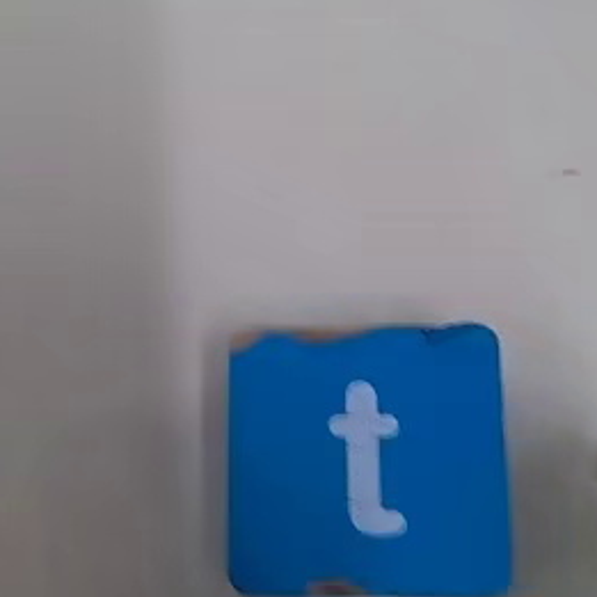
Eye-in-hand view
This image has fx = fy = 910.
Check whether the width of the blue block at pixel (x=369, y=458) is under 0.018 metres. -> no
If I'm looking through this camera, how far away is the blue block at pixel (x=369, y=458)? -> 0.099 metres
